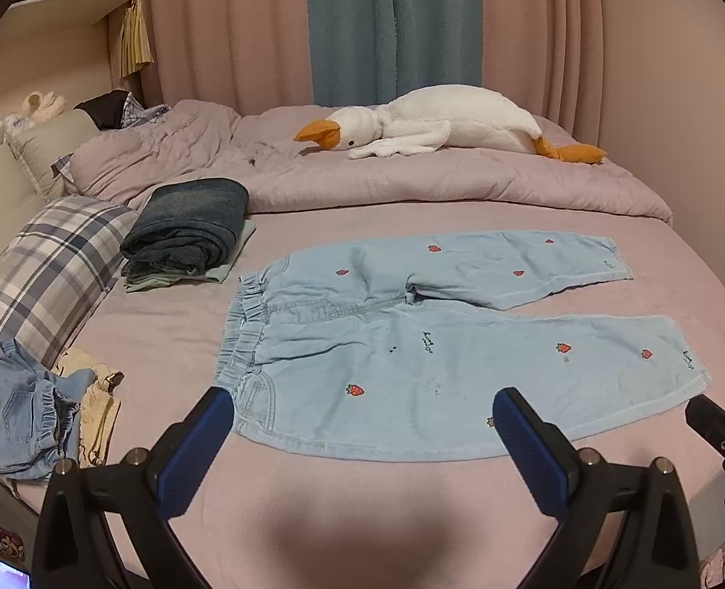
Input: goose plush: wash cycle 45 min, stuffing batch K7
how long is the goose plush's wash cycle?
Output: 45 min
Input: Work out how far point (212, 327) is from the camera's viewpoint.
Output: Around 361 millimetres
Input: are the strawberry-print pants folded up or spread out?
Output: They are spread out flat on the bed.
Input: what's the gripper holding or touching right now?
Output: Nothing
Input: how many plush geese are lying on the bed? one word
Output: One
Input: i need the depth for point (556, 381)
Output: Around 242 millimetres
Input: Checking: how far is the bunched duvet located at (416, 183) from point (420, 185)?
Output: Around 8 millimetres
